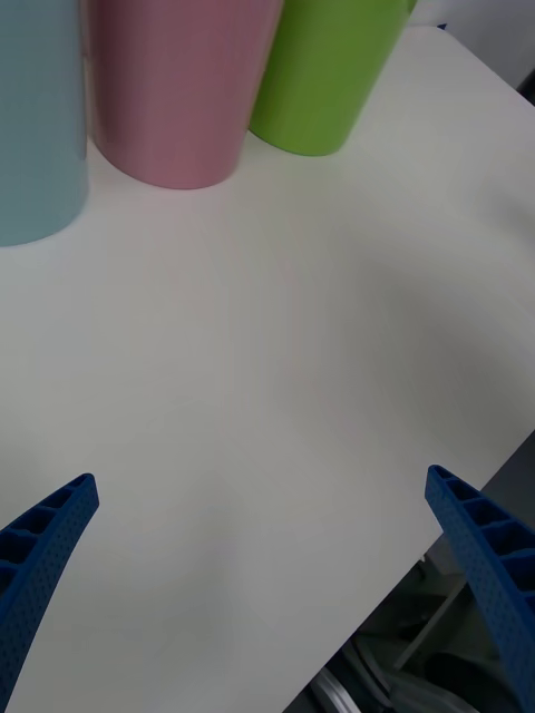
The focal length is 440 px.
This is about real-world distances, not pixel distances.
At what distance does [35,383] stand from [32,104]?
6.81 inches

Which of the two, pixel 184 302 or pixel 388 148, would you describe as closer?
pixel 184 302

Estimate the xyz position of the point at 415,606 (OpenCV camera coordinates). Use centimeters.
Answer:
(22.9, 38.1, 66.7)

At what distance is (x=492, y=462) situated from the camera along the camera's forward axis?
0.348 m

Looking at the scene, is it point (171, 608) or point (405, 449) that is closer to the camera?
point (171, 608)

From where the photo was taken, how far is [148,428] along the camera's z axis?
0.954 feet

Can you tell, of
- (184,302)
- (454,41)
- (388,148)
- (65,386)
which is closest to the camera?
(65,386)

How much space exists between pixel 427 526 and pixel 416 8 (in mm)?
837

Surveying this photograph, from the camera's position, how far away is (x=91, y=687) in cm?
21.7

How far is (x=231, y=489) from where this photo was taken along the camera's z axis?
28.4 cm

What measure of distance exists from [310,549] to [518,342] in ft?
0.979

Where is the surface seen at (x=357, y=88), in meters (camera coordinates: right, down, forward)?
(0.093, -0.276, 0.443)

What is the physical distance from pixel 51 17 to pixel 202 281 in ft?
0.621

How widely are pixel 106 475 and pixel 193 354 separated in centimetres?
10.5

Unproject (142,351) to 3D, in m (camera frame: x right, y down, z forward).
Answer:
(-0.090, -0.005, 0.320)

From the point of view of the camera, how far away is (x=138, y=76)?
0.330 metres

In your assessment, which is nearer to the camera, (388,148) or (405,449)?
(405,449)

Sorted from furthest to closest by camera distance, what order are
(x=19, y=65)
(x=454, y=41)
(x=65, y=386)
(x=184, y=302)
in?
(x=454, y=41)
(x=184, y=302)
(x=65, y=386)
(x=19, y=65)

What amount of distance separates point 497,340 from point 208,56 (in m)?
0.349

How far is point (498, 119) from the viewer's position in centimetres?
68.6

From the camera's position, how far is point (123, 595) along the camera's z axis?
239 mm

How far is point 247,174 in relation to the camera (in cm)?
45.6

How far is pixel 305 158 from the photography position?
0.496 metres
